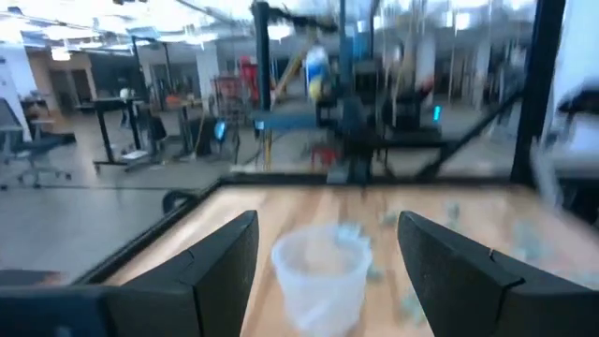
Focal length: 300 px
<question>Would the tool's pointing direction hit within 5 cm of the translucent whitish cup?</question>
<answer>nope</answer>
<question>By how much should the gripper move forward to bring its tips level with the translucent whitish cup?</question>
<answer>Roughly 15.8 cm.</answer>
